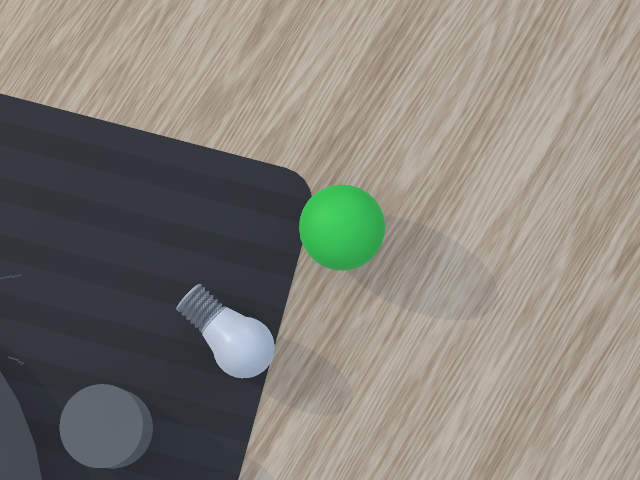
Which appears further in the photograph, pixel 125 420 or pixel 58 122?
pixel 58 122

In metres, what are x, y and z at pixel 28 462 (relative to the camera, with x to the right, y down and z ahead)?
(-0.132, 0.101, 0.619)

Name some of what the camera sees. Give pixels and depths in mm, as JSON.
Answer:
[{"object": "bulb", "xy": [229, 334], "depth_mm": 618}, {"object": "cylinder", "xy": [105, 427], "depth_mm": 600}]

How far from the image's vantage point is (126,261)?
65.0 centimetres

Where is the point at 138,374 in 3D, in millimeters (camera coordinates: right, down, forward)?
(-85, 63, 641)

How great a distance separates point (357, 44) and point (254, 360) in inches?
6.51

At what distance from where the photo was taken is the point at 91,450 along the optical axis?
0.598m

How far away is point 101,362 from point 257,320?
7.8 cm

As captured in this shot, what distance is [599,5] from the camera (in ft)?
2.203

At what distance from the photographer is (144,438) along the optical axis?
61.1 cm

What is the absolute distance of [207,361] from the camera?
64.2 cm

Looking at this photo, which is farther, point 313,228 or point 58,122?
point 58,122

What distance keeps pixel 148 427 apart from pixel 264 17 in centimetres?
20.7

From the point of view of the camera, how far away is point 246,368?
0.618m

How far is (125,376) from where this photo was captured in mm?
641

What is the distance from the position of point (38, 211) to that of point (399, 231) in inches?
6.79

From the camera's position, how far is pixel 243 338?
616 millimetres

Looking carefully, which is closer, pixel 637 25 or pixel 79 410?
pixel 79 410
